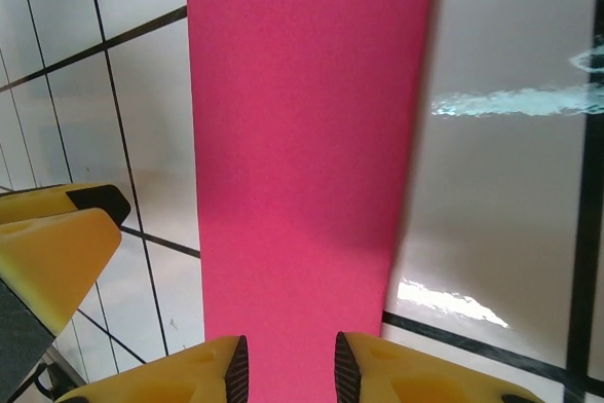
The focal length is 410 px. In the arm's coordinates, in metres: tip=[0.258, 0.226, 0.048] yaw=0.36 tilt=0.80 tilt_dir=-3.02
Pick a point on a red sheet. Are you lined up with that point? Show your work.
Red sheet: at (307, 41)
Spot straight below the gripper: (382, 295)
Offset right in the image ~ -0.027 m
Offset up in the image ~ 0.071 m
Image right, in the arm's axes = (cos(yaw), sin(yaw)) = (cos(0.36), sin(0.36)) = (0.936, 0.352)
Image up, in the arm's axes = (-sin(yaw), cos(yaw)) = (-0.352, 0.936)
Move = offset right * image right + offset up * image up = -0.027 * (0.936, 0.352) + 0.071 * (-0.352, 0.936) = (-0.050, 0.057) m
Goal = tip + move = (0.258, 0.226) + (-0.050, 0.057) = (0.208, 0.283) m
Length of the move = sqrt((-0.050)**2 + 0.057**2) = 0.076 m
Lined up (within 0.02 m)? 0.076 >= 0.02, so no
